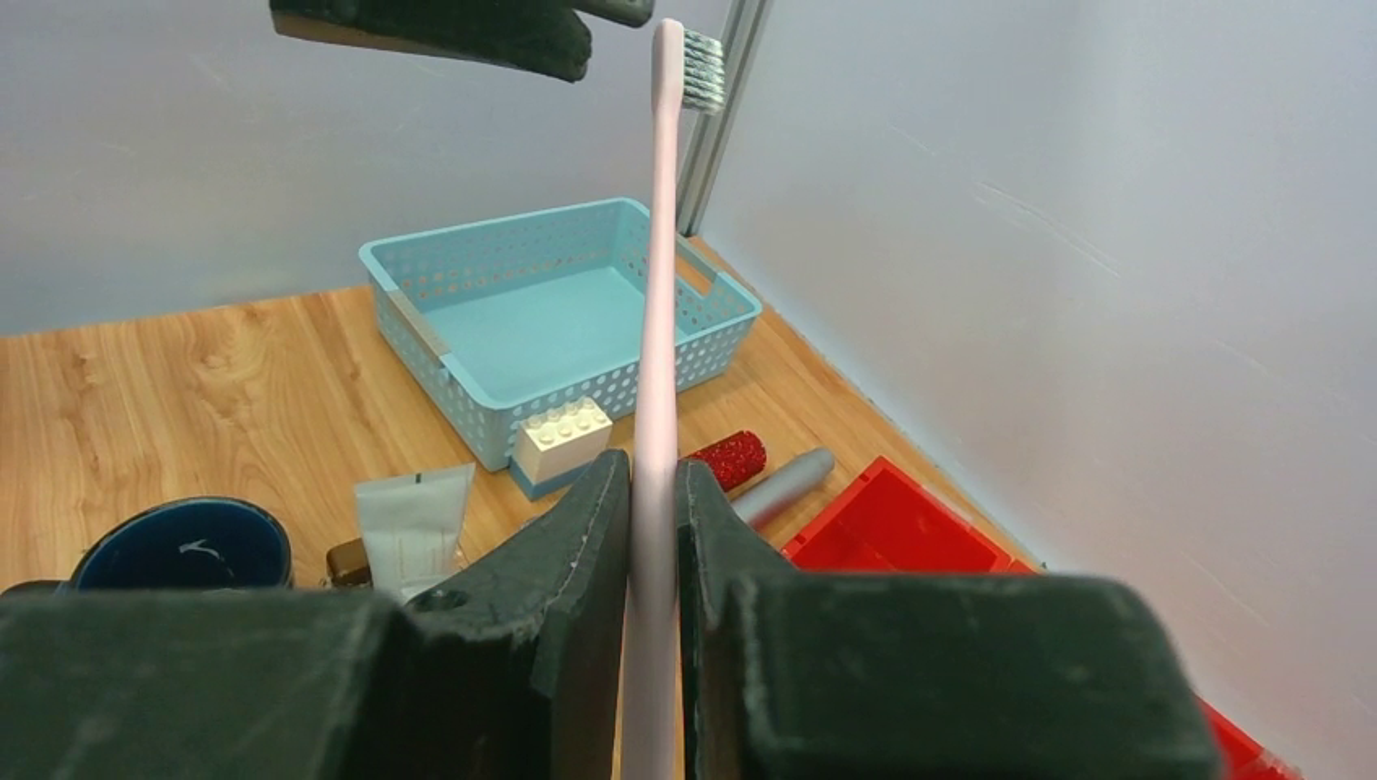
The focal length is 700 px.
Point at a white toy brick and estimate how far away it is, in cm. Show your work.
Pixel: (565, 434)
Endpoints: (514, 459), (607, 418)
Size in the image = √((607 − 514)² + (459 − 418)²) = 102 px
Actual size ≈ 7.4 cm
Depth = focal length × actual size ÷ size in the image = 700 × 7.4 ÷ 102 = 50.8 cm
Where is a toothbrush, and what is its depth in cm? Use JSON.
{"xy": [686, 69], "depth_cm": 16.3}
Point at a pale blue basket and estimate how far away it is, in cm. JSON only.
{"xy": [509, 296], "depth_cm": 68.9}
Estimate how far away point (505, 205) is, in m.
0.740
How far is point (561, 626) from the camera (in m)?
0.067
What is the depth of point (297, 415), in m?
0.524
